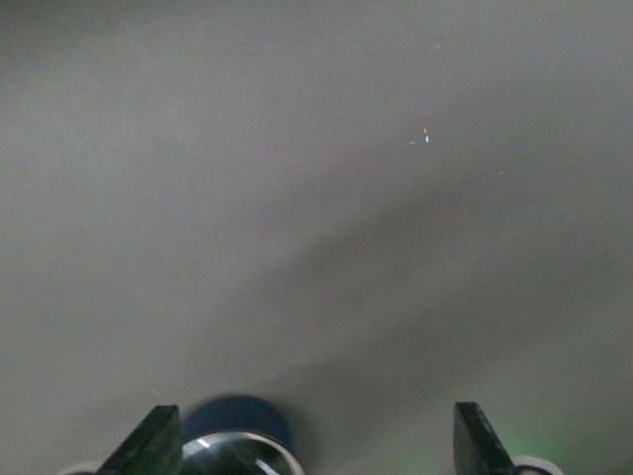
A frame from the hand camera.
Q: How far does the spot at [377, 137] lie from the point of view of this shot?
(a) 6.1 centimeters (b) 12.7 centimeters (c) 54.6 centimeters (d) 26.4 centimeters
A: (c)
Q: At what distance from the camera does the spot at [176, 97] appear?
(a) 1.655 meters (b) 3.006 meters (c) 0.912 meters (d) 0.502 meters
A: (d)
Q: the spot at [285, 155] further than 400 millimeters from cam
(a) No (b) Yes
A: (b)
